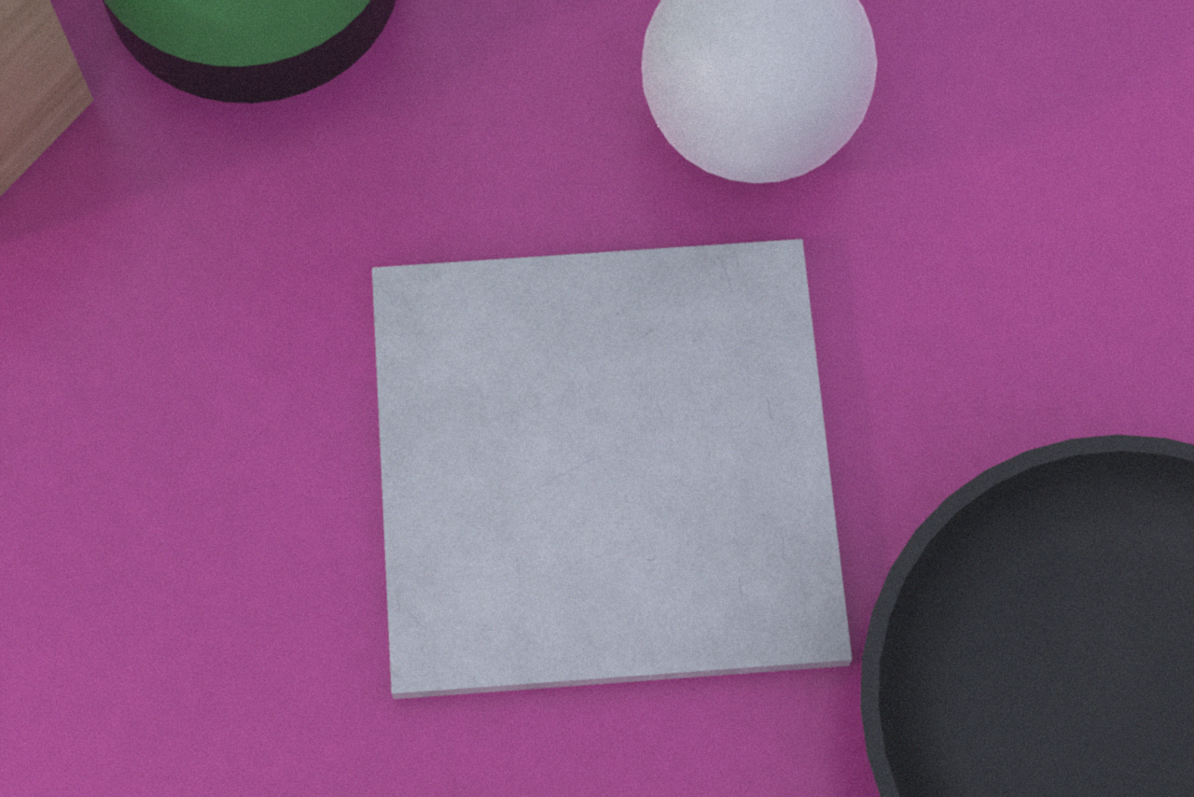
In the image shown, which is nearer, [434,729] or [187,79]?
[434,729]

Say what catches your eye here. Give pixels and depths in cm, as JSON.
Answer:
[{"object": "ball", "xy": [758, 82], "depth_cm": 38.5}]

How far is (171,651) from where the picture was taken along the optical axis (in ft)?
1.28

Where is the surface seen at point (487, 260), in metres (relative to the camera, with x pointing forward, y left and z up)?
(0.410, 0.020, 0.025)

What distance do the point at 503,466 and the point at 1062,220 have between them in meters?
0.12

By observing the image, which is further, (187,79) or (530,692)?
(187,79)

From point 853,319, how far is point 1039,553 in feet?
0.18

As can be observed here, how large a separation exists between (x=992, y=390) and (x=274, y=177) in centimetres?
14.0

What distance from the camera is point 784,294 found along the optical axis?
408mm

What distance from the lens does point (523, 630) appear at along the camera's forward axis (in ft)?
1.27

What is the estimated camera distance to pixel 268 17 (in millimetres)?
397

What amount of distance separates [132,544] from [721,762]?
0.11 metres

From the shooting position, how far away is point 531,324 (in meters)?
0.41

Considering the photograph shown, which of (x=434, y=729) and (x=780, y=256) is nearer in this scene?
(x=434, y=729)

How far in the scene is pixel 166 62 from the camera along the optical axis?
41.7cm

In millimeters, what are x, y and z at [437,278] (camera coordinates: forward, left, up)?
(409, 29, 22)

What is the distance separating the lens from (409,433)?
0.40m

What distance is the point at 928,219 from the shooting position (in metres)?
0.42
